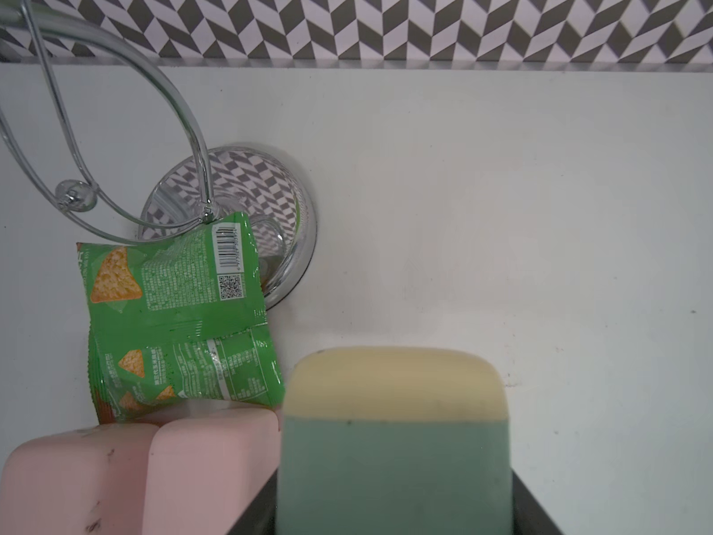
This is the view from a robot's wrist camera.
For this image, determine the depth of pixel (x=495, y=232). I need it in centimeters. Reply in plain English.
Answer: The range from the camera to pixel (x=495, y=232) is 27.3cm.
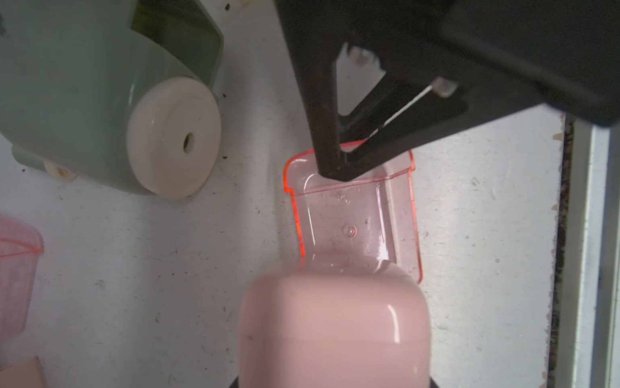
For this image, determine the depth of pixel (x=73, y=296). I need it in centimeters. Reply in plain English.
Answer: The range from the camera to pixel (x=73, y=296) is 15.7cm.
